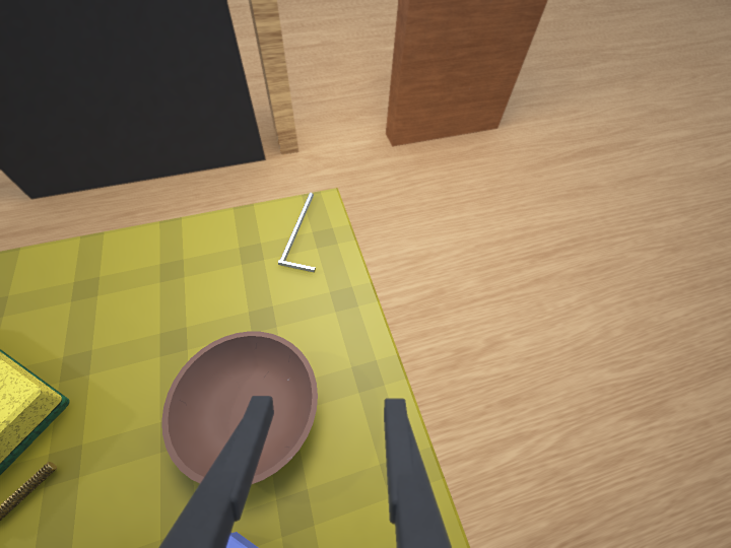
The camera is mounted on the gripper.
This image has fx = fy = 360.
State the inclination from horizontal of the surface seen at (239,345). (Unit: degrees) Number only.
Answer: 58
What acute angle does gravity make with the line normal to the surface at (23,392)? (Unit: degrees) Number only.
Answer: 1
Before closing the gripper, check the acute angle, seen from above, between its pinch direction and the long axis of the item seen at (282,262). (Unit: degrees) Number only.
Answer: 78
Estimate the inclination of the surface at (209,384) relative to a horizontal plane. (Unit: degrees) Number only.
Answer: 40
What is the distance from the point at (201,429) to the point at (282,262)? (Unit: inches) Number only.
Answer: 5
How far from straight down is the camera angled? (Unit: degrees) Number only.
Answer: 33
